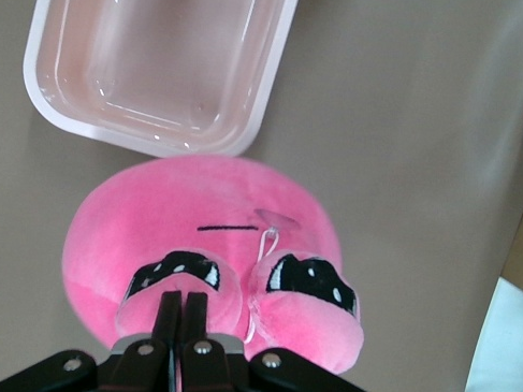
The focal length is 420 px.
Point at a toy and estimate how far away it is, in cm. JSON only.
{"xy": [222, 227], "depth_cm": 20.3}
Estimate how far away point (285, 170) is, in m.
0.56
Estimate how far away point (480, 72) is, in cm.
55.2
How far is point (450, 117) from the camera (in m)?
0.56
